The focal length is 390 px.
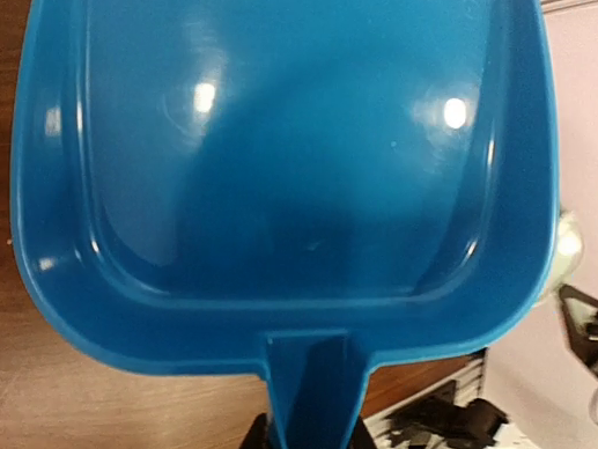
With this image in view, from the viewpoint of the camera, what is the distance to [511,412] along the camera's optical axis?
2.291 feet

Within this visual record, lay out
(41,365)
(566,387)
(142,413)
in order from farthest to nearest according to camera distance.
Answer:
(566,387), (142,413), (41,365)

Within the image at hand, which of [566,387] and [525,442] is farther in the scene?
[566,387]

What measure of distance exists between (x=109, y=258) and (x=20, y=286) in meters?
0.280

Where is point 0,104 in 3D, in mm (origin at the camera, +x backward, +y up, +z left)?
(-260, 105, 259)

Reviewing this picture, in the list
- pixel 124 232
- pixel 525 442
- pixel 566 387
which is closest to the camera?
pixel 124 232

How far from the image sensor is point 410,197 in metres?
0.097

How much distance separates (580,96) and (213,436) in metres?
0.795

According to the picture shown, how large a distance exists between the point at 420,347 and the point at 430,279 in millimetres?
31

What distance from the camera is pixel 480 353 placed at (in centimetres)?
74.9

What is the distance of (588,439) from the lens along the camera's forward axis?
54.5cm

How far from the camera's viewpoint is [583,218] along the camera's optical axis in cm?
56.9

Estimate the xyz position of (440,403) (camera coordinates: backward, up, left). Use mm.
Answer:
(-604, -313, -247)

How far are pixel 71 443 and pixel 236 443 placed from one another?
0.191 metres

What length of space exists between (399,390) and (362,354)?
0.589m

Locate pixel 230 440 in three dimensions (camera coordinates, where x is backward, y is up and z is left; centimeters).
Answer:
(-40.1, -25.0, 8.0)

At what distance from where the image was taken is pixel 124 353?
62 millimetres

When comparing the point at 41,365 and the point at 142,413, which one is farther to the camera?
the point at 142,413

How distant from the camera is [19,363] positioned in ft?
0.891

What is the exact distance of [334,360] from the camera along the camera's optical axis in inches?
2.80

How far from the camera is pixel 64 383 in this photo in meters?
0.296

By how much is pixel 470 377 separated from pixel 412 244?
0.782 meters
